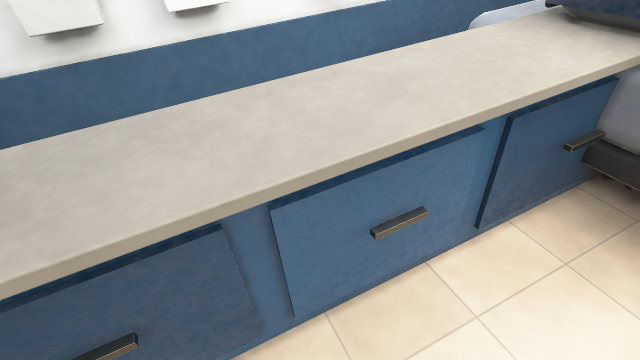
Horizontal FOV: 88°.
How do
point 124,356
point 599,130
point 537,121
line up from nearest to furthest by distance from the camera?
point 124,356 → point 537,121 → point 599,130

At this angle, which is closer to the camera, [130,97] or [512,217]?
[512,217]

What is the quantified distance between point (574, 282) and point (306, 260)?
1.35m

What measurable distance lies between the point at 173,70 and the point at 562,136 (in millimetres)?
2281

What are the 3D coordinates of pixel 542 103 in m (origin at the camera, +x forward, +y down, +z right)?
(1.431, -0.328, 0.953)

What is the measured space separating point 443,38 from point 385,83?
0.65 meters

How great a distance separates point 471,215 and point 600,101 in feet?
2.62

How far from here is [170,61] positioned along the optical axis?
2.17 metres

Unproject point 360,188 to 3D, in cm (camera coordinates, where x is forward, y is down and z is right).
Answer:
(117.0, 3.0, 14.2)

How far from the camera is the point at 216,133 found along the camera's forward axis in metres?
1.18

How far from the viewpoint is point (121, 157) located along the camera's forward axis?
3.634 ft

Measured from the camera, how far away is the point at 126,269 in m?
0.92

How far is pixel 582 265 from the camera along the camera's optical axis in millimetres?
1690

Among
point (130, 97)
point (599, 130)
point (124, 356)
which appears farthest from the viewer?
point (130, 97)

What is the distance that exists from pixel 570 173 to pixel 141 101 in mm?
2678

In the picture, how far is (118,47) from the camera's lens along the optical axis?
2042 millimetres

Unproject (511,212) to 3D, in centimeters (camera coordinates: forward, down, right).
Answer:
(183.3, 17.8, 105.1)

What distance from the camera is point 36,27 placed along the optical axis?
5.607ft

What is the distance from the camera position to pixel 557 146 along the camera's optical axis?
1.65 m

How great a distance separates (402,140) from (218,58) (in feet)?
5.60

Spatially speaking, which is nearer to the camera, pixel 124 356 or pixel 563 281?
pixel 124 356

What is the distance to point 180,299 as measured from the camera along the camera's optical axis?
1079mm
